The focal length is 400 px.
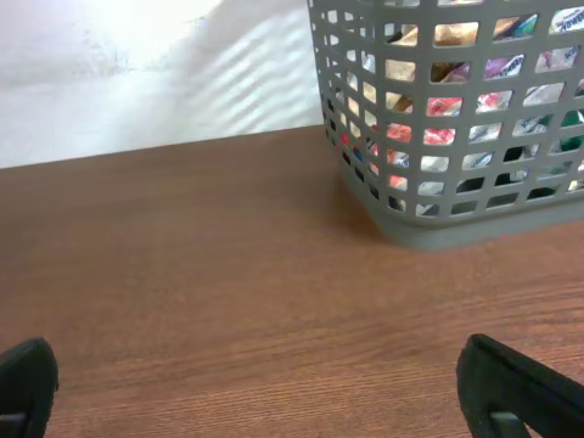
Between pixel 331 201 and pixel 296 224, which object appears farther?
pixel 331 201

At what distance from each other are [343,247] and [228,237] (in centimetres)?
11.7

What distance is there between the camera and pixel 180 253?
0.388 metres

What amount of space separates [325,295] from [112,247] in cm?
23.0

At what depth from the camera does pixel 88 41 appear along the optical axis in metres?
0.514

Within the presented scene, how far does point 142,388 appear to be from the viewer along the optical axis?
26.8 centimetres

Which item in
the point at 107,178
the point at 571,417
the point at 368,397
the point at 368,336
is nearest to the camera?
the point at 571,417

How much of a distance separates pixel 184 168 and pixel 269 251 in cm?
22.5

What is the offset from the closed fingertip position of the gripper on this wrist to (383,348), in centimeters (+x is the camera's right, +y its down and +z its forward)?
(7.2, 5.9, 19.1)

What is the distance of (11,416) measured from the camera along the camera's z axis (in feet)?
0.245

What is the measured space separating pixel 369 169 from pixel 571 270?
0.603 ft

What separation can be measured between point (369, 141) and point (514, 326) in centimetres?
17.7

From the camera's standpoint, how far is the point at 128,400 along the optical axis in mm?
262

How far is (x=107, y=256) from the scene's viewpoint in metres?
0.392

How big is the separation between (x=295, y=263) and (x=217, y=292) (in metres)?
0.076

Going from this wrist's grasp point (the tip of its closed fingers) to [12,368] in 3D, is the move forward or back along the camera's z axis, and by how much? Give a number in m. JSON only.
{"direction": "back", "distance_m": 0.022}

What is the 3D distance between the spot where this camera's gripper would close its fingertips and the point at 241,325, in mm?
223

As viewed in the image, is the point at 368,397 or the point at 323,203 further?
the point at 323,203

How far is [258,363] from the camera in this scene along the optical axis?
0.923 ft

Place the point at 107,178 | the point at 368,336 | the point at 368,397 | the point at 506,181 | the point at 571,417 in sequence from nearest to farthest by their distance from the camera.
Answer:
1. the point at 571,417
2. the point at 368,397
3. the point at 368,336
4. the point at 506,181
5. the point at 107,178

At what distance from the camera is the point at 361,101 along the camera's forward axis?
1.036 feet

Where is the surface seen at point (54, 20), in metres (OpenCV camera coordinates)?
(-0.310, -0.260, 0.493)

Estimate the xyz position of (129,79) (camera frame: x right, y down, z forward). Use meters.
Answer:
(-0.232, -0.199, 0.550)

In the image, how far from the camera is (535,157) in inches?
11.86

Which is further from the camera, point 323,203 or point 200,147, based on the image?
point 200,147

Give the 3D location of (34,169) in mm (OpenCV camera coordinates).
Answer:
(-391, -75, 574)

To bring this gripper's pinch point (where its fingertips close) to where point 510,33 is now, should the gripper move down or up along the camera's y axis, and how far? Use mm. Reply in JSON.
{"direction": "up", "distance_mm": 145}
